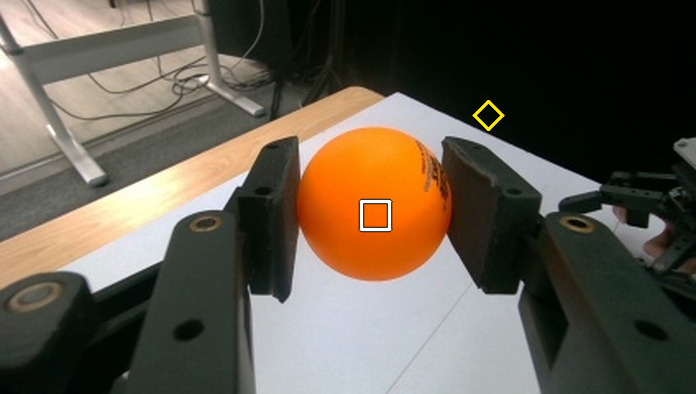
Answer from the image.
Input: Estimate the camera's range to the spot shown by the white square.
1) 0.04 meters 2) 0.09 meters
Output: 2
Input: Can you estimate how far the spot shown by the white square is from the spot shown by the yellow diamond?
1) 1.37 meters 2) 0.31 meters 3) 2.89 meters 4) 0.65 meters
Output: 1
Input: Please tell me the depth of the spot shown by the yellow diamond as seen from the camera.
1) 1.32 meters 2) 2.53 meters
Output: 1
